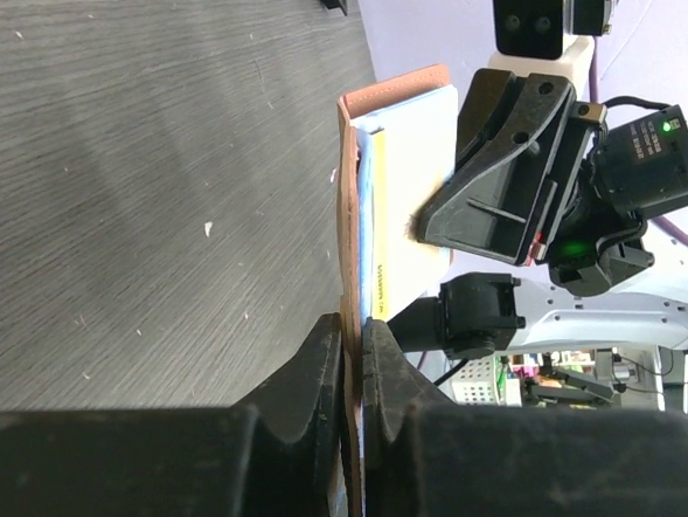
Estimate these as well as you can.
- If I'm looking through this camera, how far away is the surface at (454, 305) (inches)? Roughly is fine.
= 21
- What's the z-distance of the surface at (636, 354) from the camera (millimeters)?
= 1043
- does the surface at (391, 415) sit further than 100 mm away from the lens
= no
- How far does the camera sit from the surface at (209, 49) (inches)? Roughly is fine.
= 13
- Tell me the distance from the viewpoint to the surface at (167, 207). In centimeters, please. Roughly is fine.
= 27
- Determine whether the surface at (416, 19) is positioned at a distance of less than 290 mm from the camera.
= no
